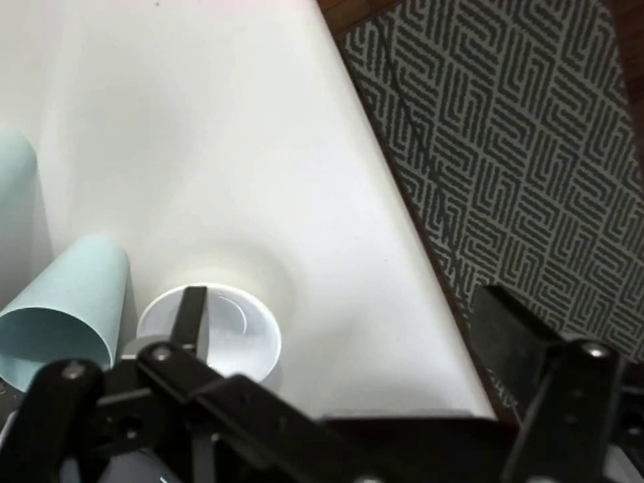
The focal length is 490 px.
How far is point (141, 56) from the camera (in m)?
0.366
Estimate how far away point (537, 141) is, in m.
1.333
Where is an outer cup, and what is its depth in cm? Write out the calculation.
Position in the image: (56, 324)
Edge pixels: (9, 383), (128, 268)
Apparent span = sqrt((128 - 9)^2 + (383 - 268)^2) = 165 px
Physical span ≈ 12.9 cm
Depth = focal length * physical span / apparent span = 490 * 12.9 / 165 = 38.3 cm
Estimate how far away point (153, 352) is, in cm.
11.4
